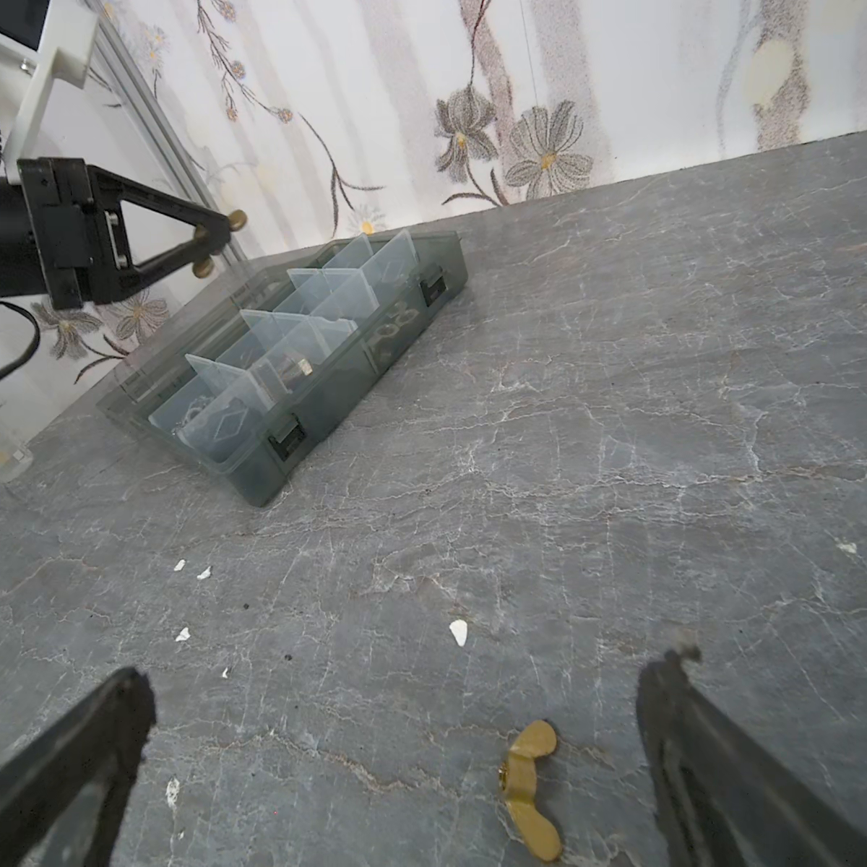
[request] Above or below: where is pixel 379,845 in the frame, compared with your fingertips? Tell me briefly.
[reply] In the frame, pixel 379,845 is below the fingertips.
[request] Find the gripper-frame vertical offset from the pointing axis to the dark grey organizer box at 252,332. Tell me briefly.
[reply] Go 51 mm down.
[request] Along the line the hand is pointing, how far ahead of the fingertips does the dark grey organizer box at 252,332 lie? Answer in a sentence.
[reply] Counting only the direction the gripper points, the dark grey organizer box at 252,332 is ahead of the jaw tips by 393 mm.
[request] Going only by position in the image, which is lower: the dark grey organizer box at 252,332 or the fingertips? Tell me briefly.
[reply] In the image, the fingertips appear lower than the dark grey organizer box at 252,332.
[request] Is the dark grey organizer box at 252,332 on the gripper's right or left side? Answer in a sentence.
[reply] Compared with the jaws, the dark grey organizer box at 252,332 is off to the left.
